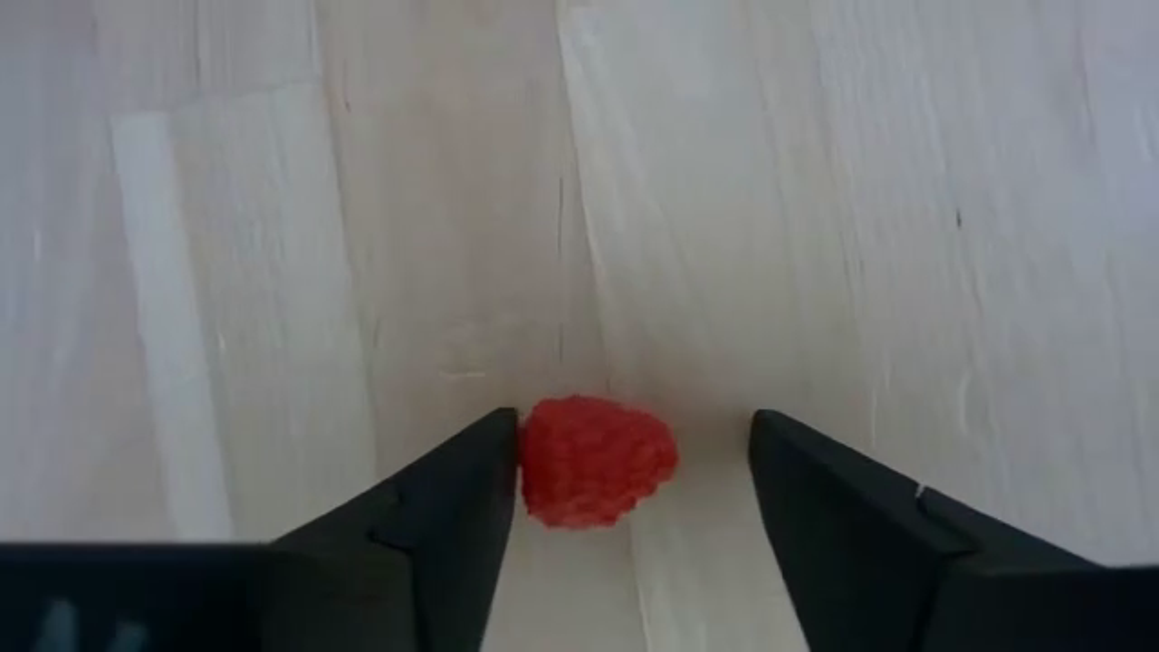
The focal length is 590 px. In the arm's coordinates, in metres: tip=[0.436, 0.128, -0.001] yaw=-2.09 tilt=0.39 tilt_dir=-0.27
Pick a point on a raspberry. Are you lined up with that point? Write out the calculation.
Raspberry: at (596, 460)
Where the gripper would land: (638, 434)
Error right in the image ≈ -0.007 m
Error up in the image ≈ -0.002 m
Image right, in the arm's axes = (cos(yaw), sin(yaw)) = (cos(-2.09), sin(-2.09)) = (-0.496, -0.868)
Image up, in the arm's axes = (-sin(yaw), cos(yaw)) = (0.868, -0.496)
Move = error right × image right + error up × image up = -0.007 × (-0.496, -0.868) + (-0.002) × (0.868, -0.496) = (0.002, 0.007) m
Target = tip + move = (0.436, 0.128) + (0.002, 0.007) = (0.438, 0.135) m
Length of the move = √(0.002² + 0.007²) = 0.007 m
Lined up (within 0.02 m)? 0.007 < 0.02, so yes
